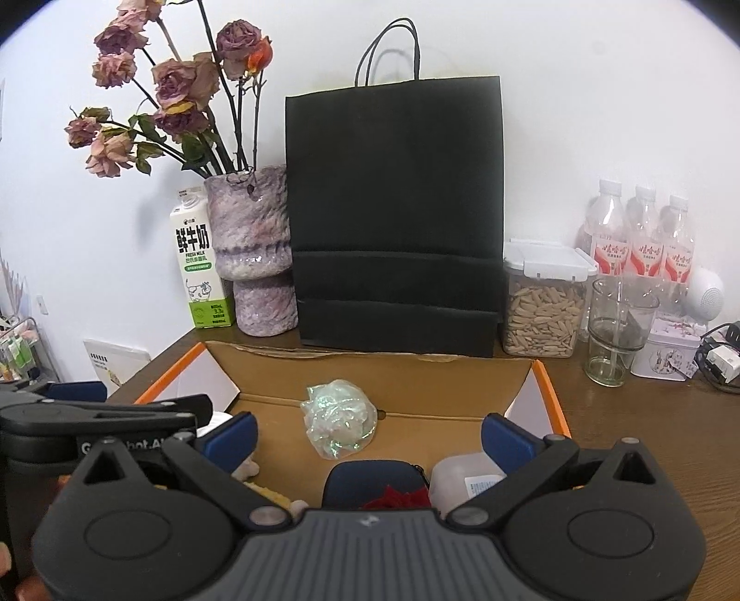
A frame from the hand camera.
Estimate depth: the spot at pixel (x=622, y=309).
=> Around 33.3 centimeters.
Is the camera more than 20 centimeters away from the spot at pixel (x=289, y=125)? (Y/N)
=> Y
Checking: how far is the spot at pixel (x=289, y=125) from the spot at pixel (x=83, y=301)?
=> Looks like 96.6 centimeters.
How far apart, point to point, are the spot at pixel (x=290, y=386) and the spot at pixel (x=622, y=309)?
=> It's about 39.4 centimeters.
